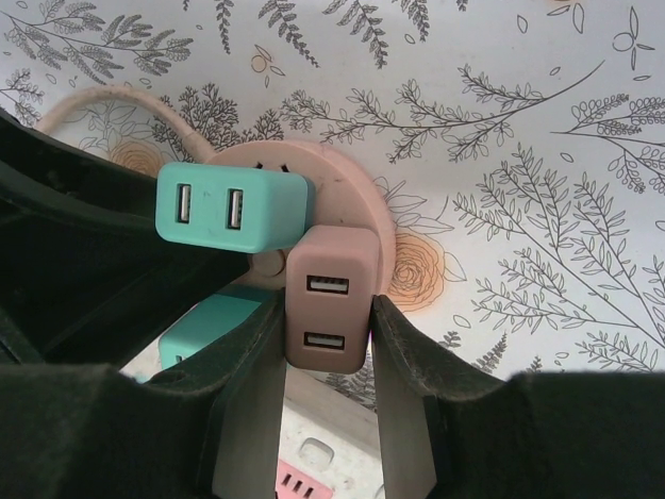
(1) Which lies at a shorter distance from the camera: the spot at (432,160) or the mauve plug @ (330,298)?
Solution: The mauve plug @ (330,298)
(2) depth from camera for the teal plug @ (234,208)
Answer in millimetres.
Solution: 127 millimetres
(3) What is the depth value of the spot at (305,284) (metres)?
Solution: 0.124 metres
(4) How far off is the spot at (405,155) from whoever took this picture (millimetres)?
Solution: 184 millimetres
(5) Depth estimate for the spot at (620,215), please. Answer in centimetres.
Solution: 16.8 centimetres
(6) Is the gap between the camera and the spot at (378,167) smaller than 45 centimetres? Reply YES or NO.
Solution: YES
